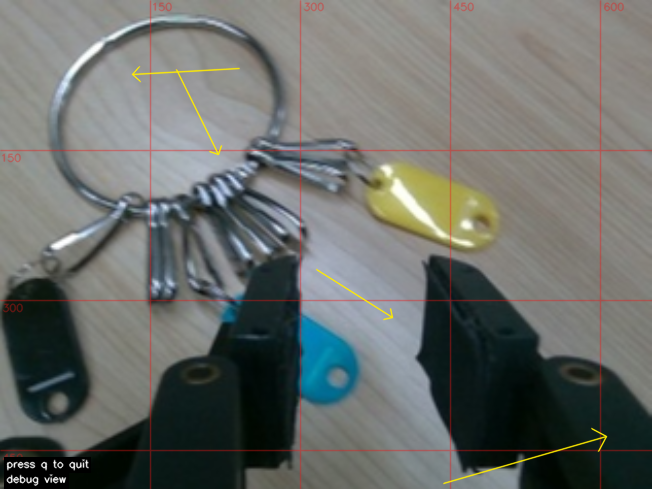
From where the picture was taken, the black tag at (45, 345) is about 15.0 centimeters away.
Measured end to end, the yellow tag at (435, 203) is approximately 5.2 centimeters.
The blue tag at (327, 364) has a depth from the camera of 15.2 centimeters.
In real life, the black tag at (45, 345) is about 4.6 centimeters long.
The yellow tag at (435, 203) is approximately 2.2 centimeters in width.
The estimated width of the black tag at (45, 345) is 2.2 centimeters.
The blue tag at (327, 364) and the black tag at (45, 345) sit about 8.9 centimeters from each other.
